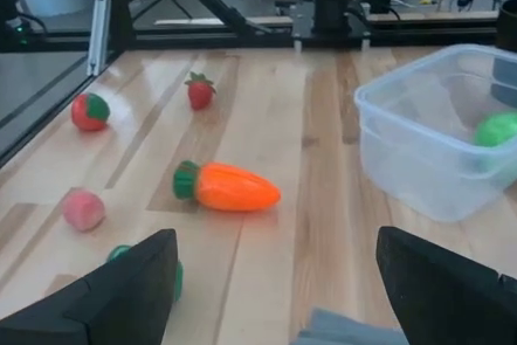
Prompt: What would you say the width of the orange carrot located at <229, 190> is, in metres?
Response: 0.037

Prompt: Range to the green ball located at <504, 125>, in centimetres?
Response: 32.3

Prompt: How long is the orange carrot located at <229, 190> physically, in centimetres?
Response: 9.0

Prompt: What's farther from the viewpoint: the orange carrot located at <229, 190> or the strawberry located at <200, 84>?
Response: strawberry

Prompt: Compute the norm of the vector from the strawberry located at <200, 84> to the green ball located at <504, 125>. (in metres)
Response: 0.320

